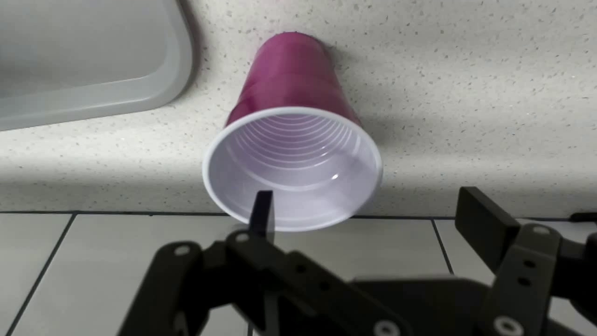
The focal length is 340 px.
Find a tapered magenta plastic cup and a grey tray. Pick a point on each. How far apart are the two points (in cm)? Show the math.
Tapered magenta plastic cup: at (293, 147), depth ≈ 23.1 cm
Grey tray: at (96, 55), depth ≈ 24.7 cm
Offset across the image ≈ 15.8 cm
Depth offset = 24.7 - 23.1 = 1.6 cm
Straight-line distance = sqrt(offset across the image^2 + depth offset^2) = sqrt(15.8^2 + 1.6^2) = 15.9 cm
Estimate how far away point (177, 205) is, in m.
0.37
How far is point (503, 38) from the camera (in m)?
0.25
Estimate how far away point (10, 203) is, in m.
0.36
